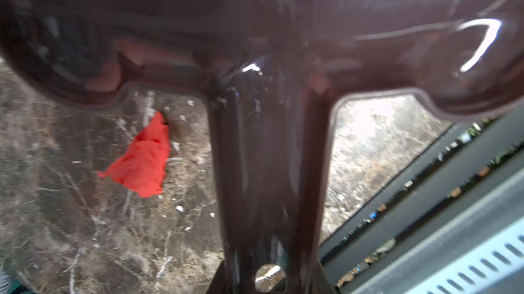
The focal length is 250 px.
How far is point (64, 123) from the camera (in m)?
0.254
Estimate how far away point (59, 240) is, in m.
0.329
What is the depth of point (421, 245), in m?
0.220
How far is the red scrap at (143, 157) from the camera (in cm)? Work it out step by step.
Real size ≈ 4.2 cm
Edges: (130, 144), (164, 177)
Size in the image = sqrt((164 - 130)^2 + (177 - 144)^2) = 47 px
Distance from the camera = focal length * real size / size in the image = 250 * 4.2 / 47 = 22.3 cm
